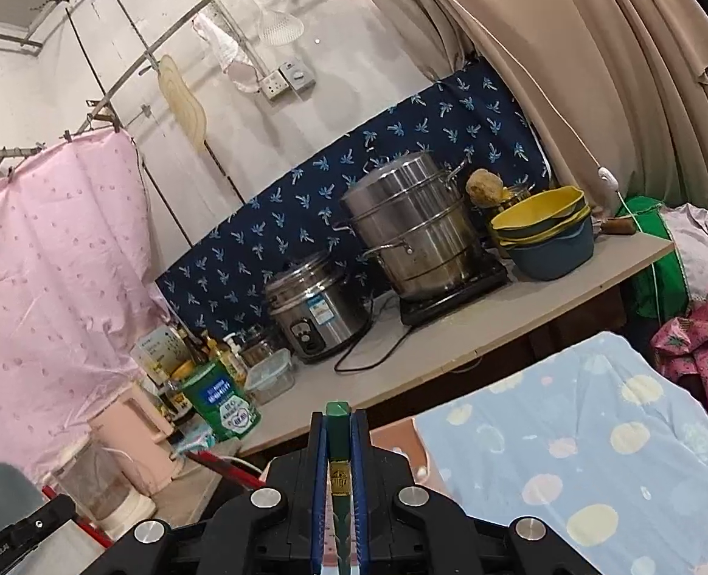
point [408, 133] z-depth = 1120 mm
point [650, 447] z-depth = 286 mm
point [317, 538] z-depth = 64 mm
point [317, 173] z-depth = 1177 mm
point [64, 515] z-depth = 168 mm
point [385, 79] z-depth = 1188 mm
